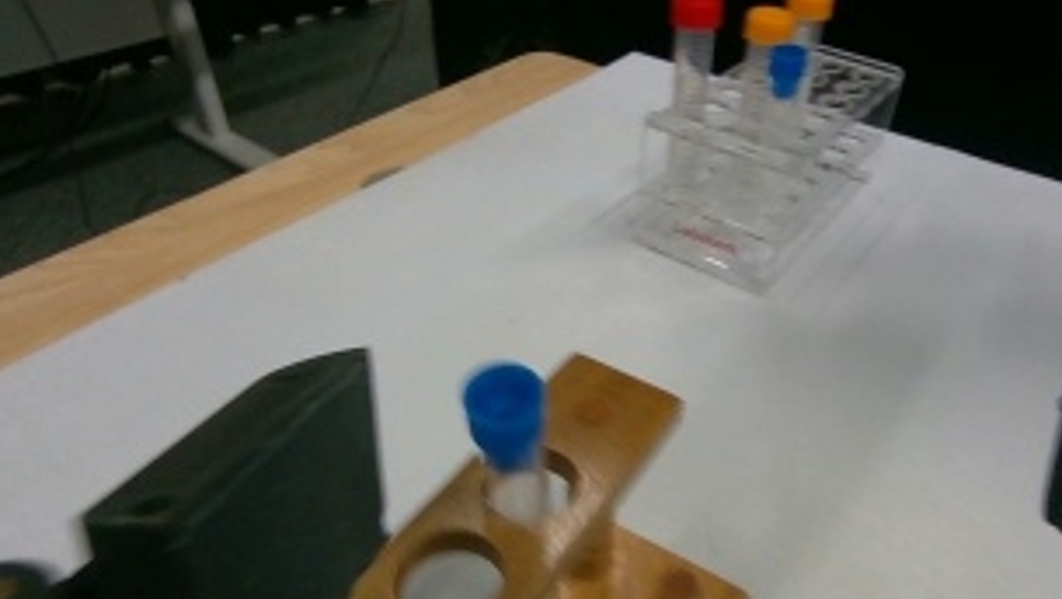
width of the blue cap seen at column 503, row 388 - 1.4 centimeters.
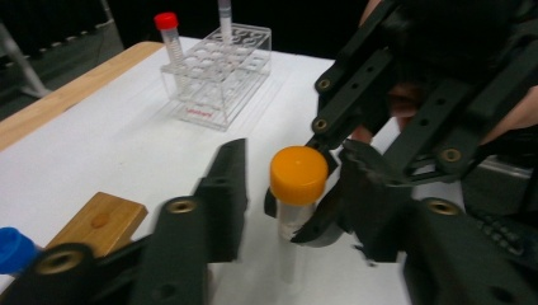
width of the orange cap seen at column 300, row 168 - 2.0 centimeters.
